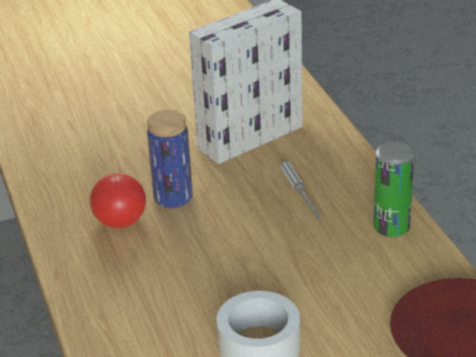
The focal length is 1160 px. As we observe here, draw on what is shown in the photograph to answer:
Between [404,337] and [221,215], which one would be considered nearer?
[404,337]

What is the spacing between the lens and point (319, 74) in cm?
345.6

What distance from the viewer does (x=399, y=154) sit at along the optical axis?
62.41 inches

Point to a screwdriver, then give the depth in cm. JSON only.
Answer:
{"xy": [297, 184], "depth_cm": 174.2}

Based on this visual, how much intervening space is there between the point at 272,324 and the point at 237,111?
41.8 cm

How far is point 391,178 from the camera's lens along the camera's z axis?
158.8 cm

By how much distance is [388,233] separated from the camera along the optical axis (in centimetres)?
164.3

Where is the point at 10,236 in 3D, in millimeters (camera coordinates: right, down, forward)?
(-562, 143, 2863)

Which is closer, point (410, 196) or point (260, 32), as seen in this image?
point (410, 196)

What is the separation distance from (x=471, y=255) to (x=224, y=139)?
1114 millimetres

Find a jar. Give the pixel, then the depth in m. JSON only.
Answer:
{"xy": [169, 158], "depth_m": 1.672}

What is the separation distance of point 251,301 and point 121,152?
0.472 metres

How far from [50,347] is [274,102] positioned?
0.968 metres

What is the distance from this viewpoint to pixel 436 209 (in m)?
2.883

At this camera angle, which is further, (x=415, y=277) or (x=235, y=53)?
(x=235, y=53)

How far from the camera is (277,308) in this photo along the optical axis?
148.0 cm

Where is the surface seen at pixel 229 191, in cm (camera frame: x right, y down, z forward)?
(-1.3, 2.0, 176.0)

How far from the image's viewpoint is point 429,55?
3526 mm

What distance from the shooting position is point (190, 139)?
188.5 cm
